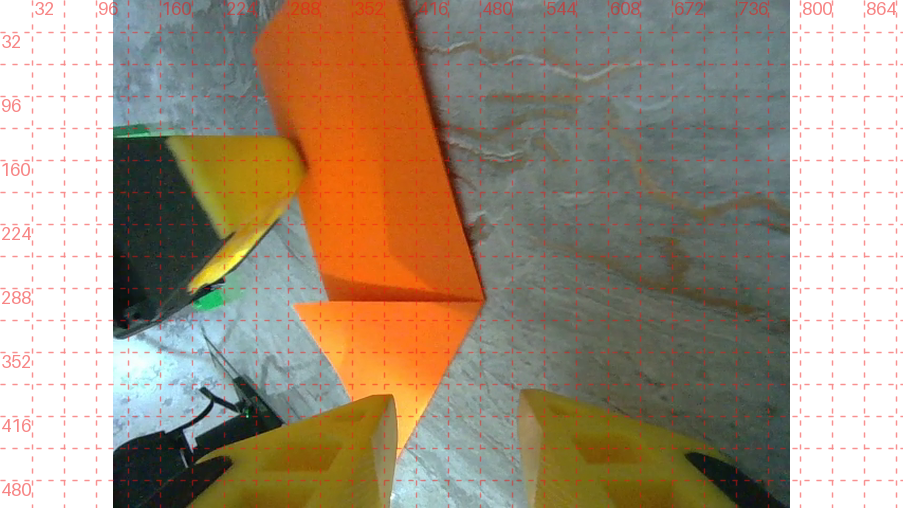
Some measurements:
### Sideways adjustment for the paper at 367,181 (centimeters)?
About 2.8 cm left.

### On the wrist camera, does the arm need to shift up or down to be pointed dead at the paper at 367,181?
Shift up, then it points at the paper at 367,181.

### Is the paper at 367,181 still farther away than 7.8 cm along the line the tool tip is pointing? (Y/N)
N

